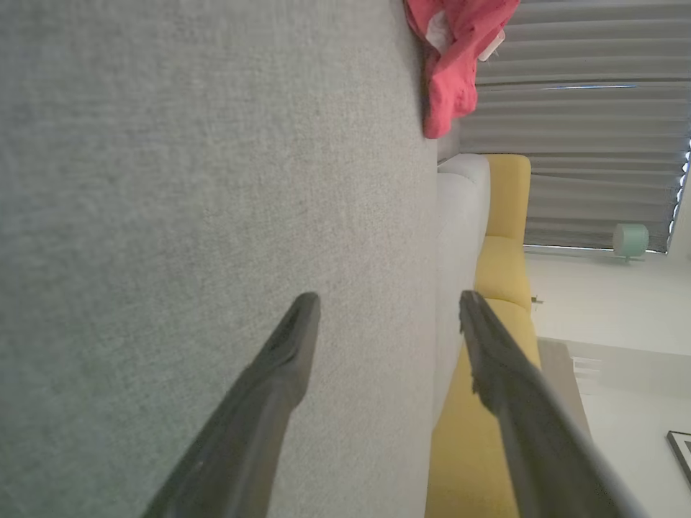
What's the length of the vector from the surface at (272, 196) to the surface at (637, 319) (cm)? It comes to 260.8 cm.
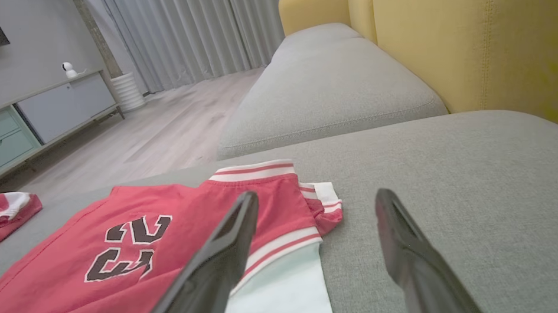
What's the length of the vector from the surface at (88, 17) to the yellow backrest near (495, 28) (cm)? It comes to 361.4 cm.
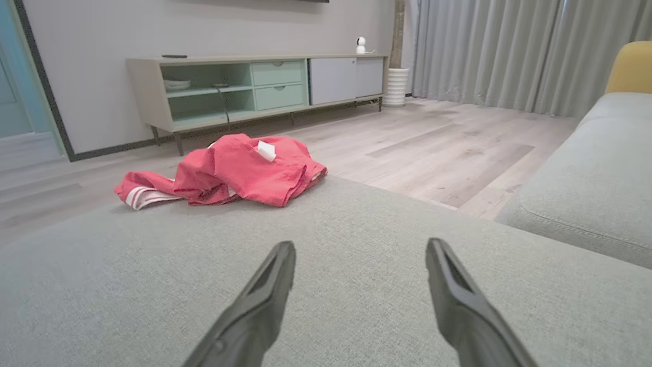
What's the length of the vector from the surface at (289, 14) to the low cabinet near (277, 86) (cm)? It comes to 73.5 cm.
